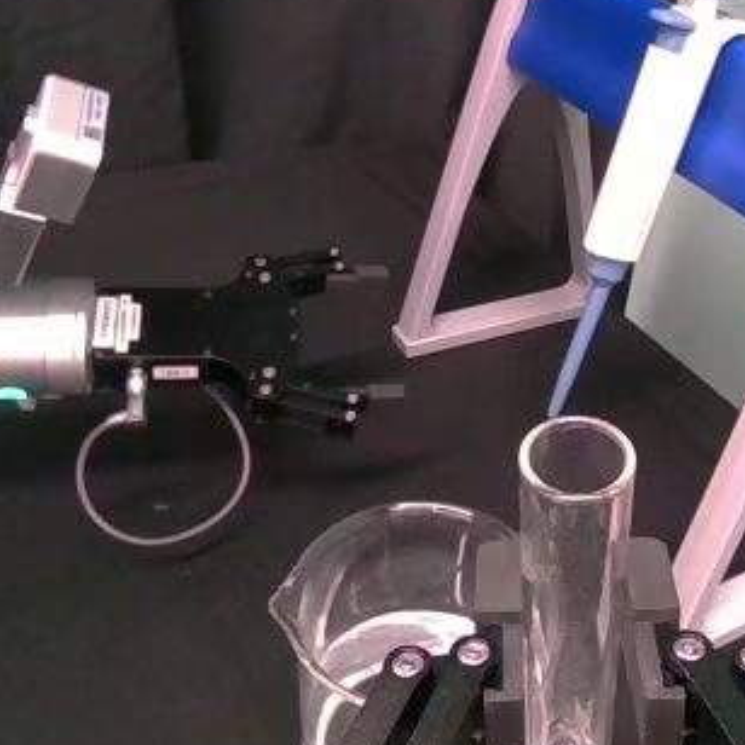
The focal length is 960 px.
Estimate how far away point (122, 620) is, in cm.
45.6
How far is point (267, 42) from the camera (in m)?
0.870
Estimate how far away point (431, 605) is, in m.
0.405
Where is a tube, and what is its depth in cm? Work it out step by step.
Location: (579, 460)
Opposite edges: (523, 590), (618, 590)
Size in the image = 618 - 523 = 95 px
Physical size ≈ 1.4 cm
Distance from the camera = focal length * physical size / size in the image = 960 * 1.4 / 95 = 14.1 cm
